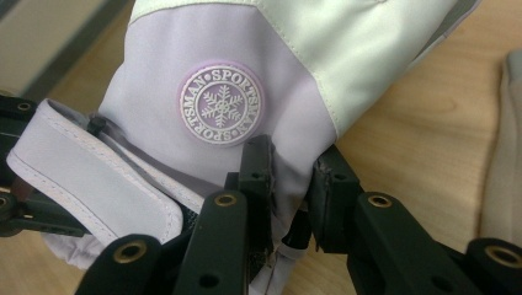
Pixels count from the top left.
10 mm wide hole, the round snowflake badge at [220, 103] pass or not

no

Next, the distance between the round snowflake badge at [220, 103] and the glove at [185, 68]. Measure in mm. Just the number.

15

